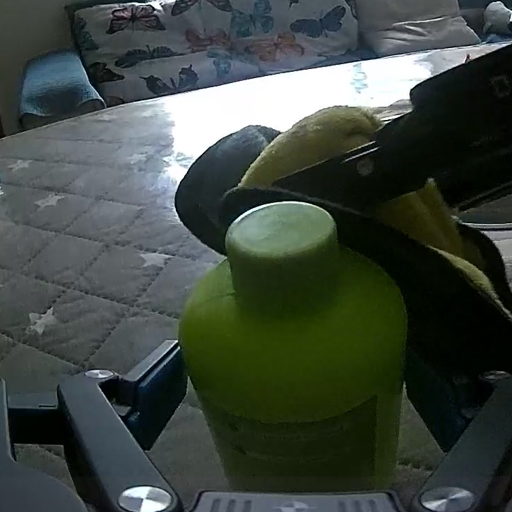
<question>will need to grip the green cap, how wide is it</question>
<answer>About 0.022 meters across.</answer>
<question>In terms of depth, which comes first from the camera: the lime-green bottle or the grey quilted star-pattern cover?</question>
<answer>That would be the lime-green bottle.</answer>
